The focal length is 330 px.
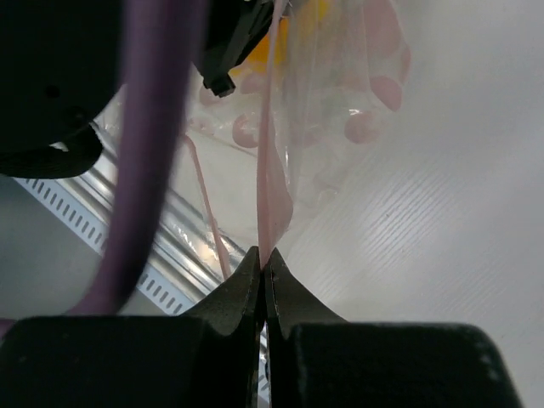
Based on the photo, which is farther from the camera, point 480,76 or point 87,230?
point 87,230

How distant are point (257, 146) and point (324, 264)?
0.142 m

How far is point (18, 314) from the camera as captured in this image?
0.466 metres

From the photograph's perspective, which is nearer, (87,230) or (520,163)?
(520,163)

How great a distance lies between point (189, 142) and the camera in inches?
14.19

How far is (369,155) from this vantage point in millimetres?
321

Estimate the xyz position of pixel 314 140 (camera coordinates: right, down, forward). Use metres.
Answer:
(0.041, -0.065, 0.326)

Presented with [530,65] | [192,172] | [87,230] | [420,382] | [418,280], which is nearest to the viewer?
[420,382]

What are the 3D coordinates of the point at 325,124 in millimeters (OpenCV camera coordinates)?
(52, -80, 323)

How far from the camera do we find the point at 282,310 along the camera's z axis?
0.080m

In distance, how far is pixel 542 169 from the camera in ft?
0.953

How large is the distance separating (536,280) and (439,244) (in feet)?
0.305

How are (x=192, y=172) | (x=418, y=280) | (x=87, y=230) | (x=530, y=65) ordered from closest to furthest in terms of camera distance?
(x=530, y=65) < (x=418, y=280) < (x=192, y=172) < (x=87, y=230)

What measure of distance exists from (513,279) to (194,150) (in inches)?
13.54

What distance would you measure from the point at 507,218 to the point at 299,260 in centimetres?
20.2

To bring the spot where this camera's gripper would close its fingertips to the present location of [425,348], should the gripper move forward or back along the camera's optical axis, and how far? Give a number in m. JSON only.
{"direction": "back", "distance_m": 0.117}

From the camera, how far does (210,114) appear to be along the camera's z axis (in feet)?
1.129

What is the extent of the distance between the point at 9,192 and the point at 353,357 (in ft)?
1.739

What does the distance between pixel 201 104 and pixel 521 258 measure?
346mm

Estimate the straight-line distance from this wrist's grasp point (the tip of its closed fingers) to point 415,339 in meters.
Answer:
0.118

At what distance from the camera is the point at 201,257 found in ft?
1.263

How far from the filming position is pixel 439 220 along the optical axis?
31.8 cm

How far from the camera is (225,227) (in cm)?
37.1

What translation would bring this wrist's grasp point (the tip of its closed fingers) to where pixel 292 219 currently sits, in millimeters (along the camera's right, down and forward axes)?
(25, -7, 200)

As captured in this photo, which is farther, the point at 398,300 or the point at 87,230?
the point at 87,230

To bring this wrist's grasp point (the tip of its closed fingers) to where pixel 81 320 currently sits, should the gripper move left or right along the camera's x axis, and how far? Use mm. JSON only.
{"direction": "left", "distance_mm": 16}

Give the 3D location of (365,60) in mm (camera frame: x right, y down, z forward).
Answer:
(86, -134, 304)
